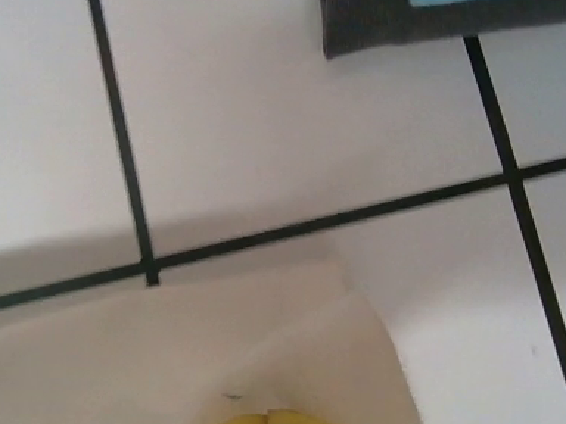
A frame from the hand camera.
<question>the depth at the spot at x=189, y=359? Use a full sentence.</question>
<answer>The spot at x=189, y=359 appears at a camera distance of 13.7 cm.</answer>
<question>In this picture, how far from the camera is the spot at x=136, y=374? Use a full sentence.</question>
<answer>The spot at x=136, y=374 appears at a camera distance of 13.7 cm.</answer>
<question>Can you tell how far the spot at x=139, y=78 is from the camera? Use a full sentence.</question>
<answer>Looking through the camera, the spot at x=139, y=78 is about 16.5 cm away.</answer>
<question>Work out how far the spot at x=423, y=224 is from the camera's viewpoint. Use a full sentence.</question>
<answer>The distance between the lens and the spot at x=423, y=224 is 15.5 cm.</answer>
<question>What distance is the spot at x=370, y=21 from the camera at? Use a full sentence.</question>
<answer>Measured from the camera, the spot at x=370, y=21 is 15.4 cm away.</answer>
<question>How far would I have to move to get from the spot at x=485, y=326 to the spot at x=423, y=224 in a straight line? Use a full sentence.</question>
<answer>The spot at x=423, y=224 lies at a distance from the spot at x=485, y=326 of about 3.0 cm.</answer>
